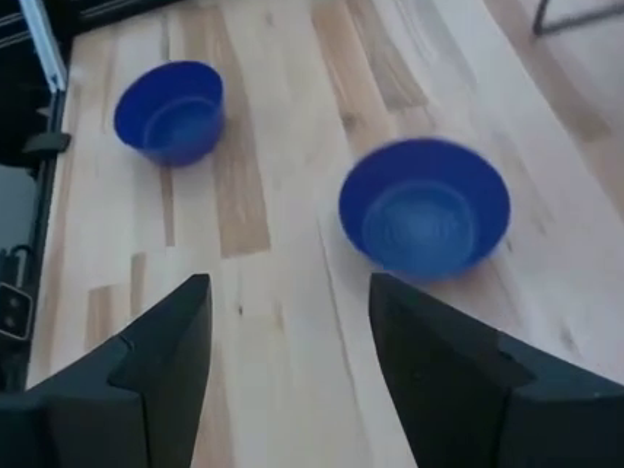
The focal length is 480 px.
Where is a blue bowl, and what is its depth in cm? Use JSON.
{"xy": [423, 204], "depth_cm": 38.5}
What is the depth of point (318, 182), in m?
0.427
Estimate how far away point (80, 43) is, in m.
0.644
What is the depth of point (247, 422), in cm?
33.8
